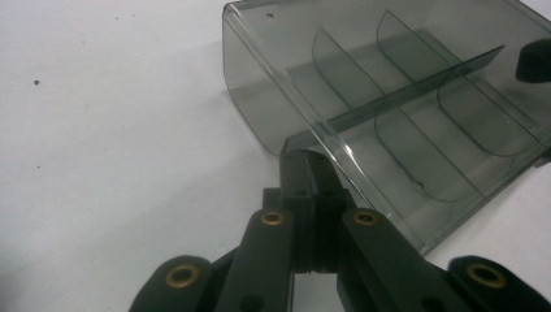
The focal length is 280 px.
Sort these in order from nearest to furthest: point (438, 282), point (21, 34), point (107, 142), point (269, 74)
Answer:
point (438, 282) < point (269, 74) < point (107, 142) < point (21, 34)

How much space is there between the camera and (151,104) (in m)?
0.14

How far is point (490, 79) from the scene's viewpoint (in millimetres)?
201

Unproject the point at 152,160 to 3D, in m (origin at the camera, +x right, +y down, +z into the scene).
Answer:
(-0.056, 0.002, 0.129)

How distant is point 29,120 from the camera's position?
128 mm

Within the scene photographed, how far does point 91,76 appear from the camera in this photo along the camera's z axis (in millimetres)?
148

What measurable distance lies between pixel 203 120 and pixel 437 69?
0.564ft

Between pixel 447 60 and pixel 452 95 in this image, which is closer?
pixel 452 95

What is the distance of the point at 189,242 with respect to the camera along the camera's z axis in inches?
4.46

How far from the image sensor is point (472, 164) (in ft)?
0.52

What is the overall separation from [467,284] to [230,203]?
91mm

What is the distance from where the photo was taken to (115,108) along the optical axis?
0.14 m

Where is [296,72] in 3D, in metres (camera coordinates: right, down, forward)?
(0.014, -0.051, 0.174)

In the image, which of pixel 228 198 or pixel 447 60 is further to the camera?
pixel 447 60

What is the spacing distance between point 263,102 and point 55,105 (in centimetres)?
10.1

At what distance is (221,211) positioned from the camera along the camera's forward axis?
122mm

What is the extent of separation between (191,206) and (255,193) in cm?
2.8
